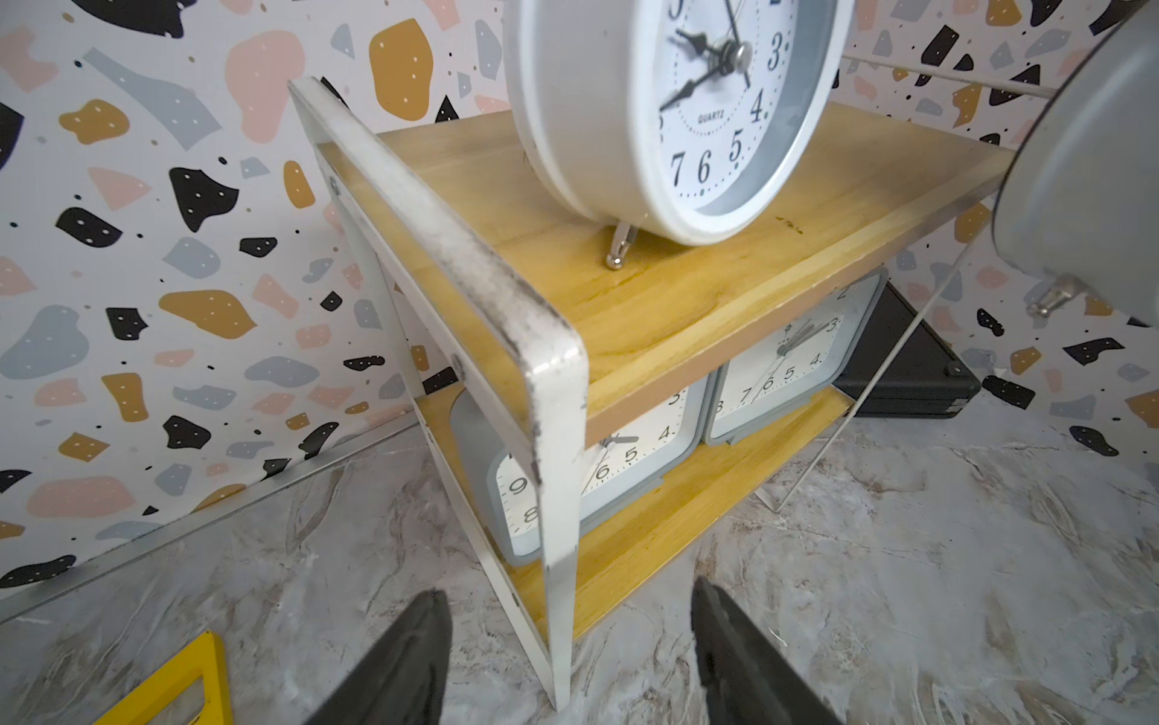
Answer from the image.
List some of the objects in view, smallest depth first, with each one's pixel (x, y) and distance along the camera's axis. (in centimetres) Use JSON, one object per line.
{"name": "wooden shelf with white frame", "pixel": [480, 283], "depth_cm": 7.6}
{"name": "round white alarm clock", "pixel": [681, 121], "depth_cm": 10.2}
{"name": "round white alarm clock", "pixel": [630, 463], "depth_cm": 23.7}
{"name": "round white alarm clock", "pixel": [777, 376], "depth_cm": 28.3}
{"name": "yellow plastic frame", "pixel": [203, 658], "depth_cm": 32.3}
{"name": "black box", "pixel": [926, 379], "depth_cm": 48.4}

